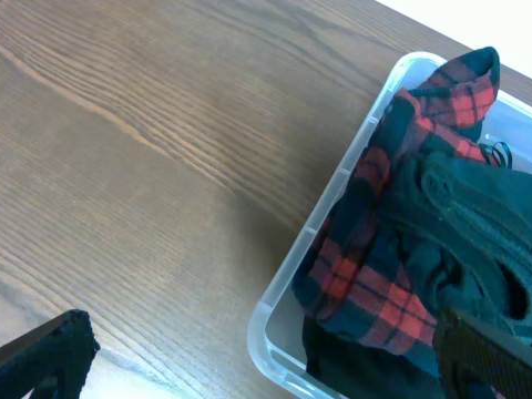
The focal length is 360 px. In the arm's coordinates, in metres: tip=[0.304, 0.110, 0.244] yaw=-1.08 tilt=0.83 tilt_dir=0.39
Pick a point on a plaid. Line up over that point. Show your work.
Plaid: pixel (353, 288)
Spot straight below the gripper: (222, 335)
Offset right in the picture ≈ 0.082 m
Offset up in the picture ≈ 0.030 m
Picture right, in the arm's axes = (cos(yaw), sin(yaw)) = (cos(-1.08), sin(-1.08)) = (0.471, -0.882)
Picture up, in the arm's axes = (-sin(yaw), cos(yaw)) = (0.882, 0.471)
Move = offset right × picture right + offset up × picture up = 0.082 × (0.471, -0.882) + 0.030 × (0.882, 0.471) = (0.065, -0.058) m
New position = tip + move = (0.304, 0.110) + (0.065, -0.058) = (0.369, 0.052) m
Distance to move = √(0.065² + (-0.058)²) = 0.087 m
Lined up before moving (within 0.02 m)? 0.087 ≥ 0.02, so no
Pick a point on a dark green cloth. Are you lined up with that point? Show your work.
Dark green cloth: pixel (359, 370)
Spot straight below the gripper: (222, 335)
Offset right in the picture ≈ 0.093 m
Offset up in the picture ≈ -0.023 m
Picture right, in the arm's axes = (cos(yaw), sin(yaw)) = (cos(-1.08), sin(-1.08)) = (0.471, -0.882)
Picture up, in the arm's axes = (-sin(yaw), cos(yaw)) = (0.882, 0.471)
Move = offset right × picture right + offset up × picture up = 0.093 × (0.471, -0.882) + (-0.023) × (0.882, 0.471) = (0.024, -0.093) m
New position = tip + move = (0.304, 0.110) + (0.024, -0.093) = (0.328, 0.017) m
Distance to move = √(0.024² + (-0.093)²) = 0.096 m
Lined up (within 0.02 m)? 0.096 ≥ 0.02, so no
